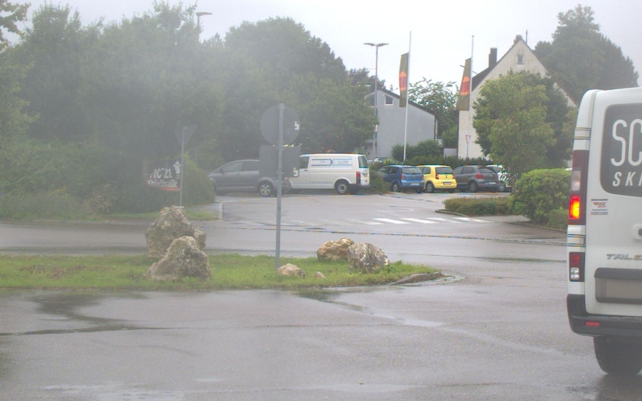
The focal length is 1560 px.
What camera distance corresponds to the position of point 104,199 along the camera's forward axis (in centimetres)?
4801

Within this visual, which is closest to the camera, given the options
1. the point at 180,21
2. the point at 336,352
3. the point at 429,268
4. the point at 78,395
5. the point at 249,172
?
the point at 78,395

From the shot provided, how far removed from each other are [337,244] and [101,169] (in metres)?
26.1

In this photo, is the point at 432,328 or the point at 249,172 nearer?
the point at 432,328

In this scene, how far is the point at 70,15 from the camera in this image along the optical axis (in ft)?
174

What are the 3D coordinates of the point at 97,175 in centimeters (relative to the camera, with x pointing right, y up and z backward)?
(-709, 80, -4938)

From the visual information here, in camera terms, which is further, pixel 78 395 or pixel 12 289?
pixel 12 289

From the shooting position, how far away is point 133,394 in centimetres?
977

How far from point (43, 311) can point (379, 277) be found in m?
6.49

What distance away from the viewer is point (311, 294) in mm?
18913

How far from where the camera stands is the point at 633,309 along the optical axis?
989 centimetres

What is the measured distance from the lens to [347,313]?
15.2 meters

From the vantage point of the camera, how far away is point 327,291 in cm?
1870

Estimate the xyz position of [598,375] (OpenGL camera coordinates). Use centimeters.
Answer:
(174, -109, -985)

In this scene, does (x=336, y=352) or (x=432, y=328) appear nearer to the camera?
(x=336, y=352)

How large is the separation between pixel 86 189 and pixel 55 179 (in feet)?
4.44

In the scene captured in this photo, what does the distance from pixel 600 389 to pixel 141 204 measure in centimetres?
3854

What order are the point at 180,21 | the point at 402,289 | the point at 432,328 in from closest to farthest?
the point at 432,328 < the point at 402,289 < the point at 180,21

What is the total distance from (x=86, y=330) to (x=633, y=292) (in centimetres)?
505

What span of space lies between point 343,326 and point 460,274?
342 inches

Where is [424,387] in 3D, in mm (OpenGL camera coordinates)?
(691, -1237, -10432)

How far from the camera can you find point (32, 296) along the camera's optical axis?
17329mm

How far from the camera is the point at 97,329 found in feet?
42.6
